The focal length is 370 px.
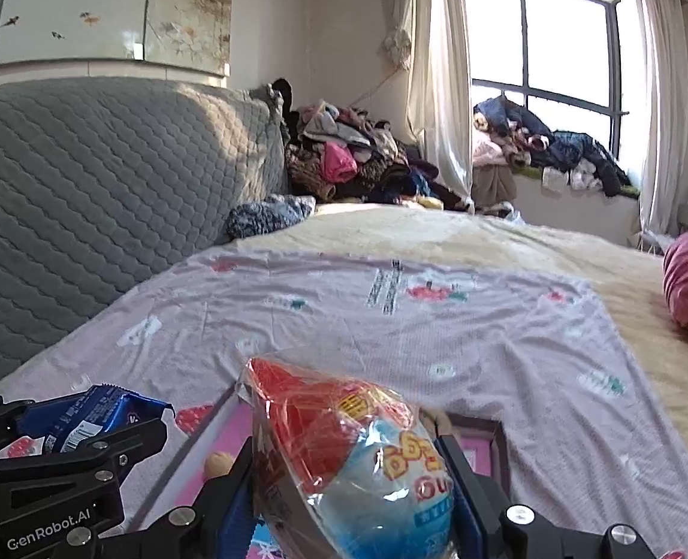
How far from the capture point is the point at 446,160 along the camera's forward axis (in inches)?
87.29

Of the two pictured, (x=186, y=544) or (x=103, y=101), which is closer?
(x=186, y=544)

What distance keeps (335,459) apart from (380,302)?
57.5 centimetres

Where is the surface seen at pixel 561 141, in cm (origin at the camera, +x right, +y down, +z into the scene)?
(160.1, -112.6, 231.0)

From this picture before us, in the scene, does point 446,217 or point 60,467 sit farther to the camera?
point 446,217

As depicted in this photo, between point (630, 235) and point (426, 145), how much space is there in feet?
5.519

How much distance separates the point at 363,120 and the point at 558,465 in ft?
6.714

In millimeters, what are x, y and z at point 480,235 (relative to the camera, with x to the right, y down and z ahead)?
(452, -160, 1170)

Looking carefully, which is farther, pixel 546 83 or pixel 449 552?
pixel 546 83

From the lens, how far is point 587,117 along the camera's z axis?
2562 mm

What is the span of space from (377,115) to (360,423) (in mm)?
2585

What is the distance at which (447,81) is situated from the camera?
83.94 inches

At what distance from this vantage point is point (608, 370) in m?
0.433

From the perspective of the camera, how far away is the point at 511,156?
2.323 meters

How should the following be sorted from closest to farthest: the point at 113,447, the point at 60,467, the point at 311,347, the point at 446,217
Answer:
the point at 60,467
the point at 113,447
the point at 311,347
the point at 446,217

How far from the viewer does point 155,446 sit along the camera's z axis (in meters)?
0.150

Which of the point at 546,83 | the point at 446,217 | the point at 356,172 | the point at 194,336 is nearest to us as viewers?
the point at 194,336

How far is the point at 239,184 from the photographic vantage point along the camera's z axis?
4.160 ft

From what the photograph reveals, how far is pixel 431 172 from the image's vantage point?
2.089 metres

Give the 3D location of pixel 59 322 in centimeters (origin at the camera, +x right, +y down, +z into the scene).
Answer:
(-58.9, 5.6, 59.4)

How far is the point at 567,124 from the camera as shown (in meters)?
2.640

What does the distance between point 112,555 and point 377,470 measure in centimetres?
6.5

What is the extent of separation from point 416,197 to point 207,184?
3.559 feet
